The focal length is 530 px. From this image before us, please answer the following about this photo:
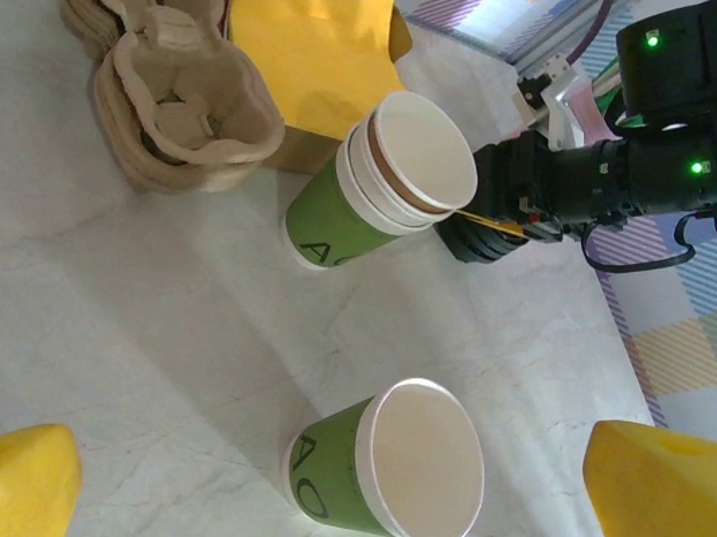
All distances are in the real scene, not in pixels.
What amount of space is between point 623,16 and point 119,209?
2.556 feet

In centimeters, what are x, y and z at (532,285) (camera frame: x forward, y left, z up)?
(63.7, -20.4, -2.0)

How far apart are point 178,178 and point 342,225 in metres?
0.12

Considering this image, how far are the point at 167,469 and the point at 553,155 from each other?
13.61 inches

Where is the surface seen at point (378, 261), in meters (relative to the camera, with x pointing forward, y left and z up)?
(0.488, -0.018, 0.006)

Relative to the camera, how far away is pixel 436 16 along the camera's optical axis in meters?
0.75

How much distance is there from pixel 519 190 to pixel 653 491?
340 millimetres

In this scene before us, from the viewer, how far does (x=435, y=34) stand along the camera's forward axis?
734mm

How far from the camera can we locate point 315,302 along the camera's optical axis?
1.397 feet

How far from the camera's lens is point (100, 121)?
363mm

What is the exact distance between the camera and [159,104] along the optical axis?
0.36 metres

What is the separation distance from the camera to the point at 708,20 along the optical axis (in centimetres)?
32.5

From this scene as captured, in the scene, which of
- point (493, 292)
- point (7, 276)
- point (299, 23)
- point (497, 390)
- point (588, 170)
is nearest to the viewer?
point (7, 276)

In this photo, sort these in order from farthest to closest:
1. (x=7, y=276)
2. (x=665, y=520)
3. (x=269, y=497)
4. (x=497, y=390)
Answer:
(x=497, y=390) > (x=269, y=497) > (x=7, y=276) > (x=665, y=520)

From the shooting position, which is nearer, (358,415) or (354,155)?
(358,415)

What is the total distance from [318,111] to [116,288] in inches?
9.14

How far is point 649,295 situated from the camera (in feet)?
2.50

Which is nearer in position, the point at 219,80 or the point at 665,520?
the point at 665,520

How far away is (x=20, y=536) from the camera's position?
0.248 feet

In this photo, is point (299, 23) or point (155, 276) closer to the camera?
point (155, 276)

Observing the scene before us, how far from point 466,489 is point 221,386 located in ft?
0.54

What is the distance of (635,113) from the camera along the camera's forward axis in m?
0.35

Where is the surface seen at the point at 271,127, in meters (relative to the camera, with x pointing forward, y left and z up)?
(0.354, 0.060, 0.096)
